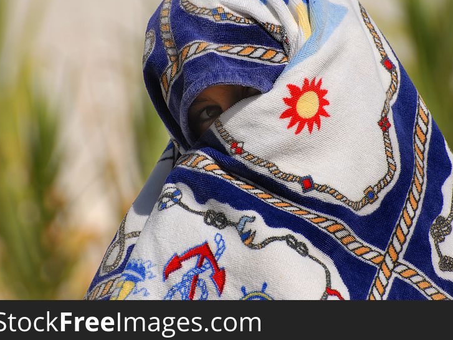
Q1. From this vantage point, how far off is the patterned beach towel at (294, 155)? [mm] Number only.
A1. 1135

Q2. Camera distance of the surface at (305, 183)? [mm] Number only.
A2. 1126

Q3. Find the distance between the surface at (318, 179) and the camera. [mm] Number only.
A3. 1125

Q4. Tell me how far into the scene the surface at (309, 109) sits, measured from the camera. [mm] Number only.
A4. 1131

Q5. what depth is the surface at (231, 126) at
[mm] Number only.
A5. 1148

